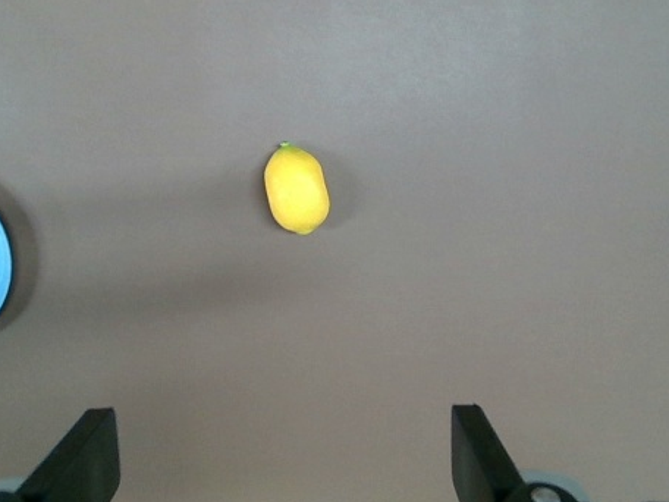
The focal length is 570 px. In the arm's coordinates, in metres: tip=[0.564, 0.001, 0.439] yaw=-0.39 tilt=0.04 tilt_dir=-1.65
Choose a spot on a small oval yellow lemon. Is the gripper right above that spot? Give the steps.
Small oval yellow lemon: at (298, 198)
Going straight down, the gripper lands at: (302, 207)
Error right in the picture ≈ -0.005 m
Error up in the picture ≈ 0.009 m
Picture right, in the arm's axes = (cos(yaw), sin(yaw)) = (cos(-0.39), sin(-0.39)) = (0.925, -0.380)
Picture up, in the arm's axes = (-sin(yaw), cos(yaw)) = (0.380, 0.925)
Move = error right · picture right + error up · picture up = -0.005 · (0.925, -0.380) + 0.009 · (0.380, 0.925) = (-0.001, 0.010) m
New position = tip + move = (0.564, 0.001) + (-0.001, 0.010) = (0.563, 0.011) m
Length of the move = √((-0.001)² + 0.010²) = 0.010 m
Lined up (within 0.02 m)? 0.010 < 0.02, so yes
